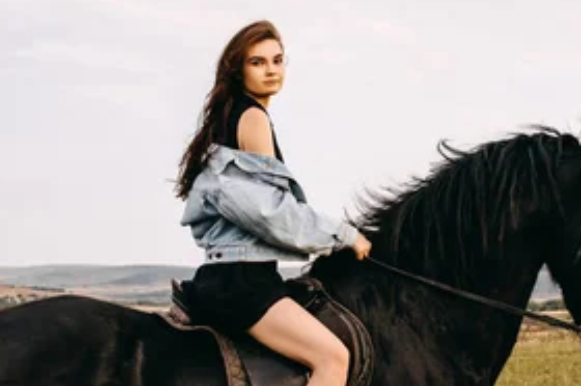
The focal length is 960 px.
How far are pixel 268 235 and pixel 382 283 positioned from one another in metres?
0.75

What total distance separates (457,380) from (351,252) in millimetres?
811

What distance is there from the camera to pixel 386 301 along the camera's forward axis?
4.60 m

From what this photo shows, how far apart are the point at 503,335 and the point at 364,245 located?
0.89 metres

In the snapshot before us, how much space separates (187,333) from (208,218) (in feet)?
1.77

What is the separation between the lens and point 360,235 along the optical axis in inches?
175

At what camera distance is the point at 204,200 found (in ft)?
14.7

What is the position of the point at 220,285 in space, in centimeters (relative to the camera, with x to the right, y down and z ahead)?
(-31, 41, 431)

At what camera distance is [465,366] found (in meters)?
4.51

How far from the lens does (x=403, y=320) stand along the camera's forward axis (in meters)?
4.55

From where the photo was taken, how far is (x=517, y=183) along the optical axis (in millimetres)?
4720

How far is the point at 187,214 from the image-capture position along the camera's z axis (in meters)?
4.53

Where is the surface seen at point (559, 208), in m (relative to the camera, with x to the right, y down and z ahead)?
(1.33, 0.08, 4.68)

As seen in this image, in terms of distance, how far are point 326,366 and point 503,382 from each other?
24.1 metres

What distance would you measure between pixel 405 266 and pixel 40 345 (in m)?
1.76

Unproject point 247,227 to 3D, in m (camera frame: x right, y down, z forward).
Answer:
(-0.19, 0.15, 4.27)

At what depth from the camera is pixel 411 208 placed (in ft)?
15.8

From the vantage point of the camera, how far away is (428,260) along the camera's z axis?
4.70 metres
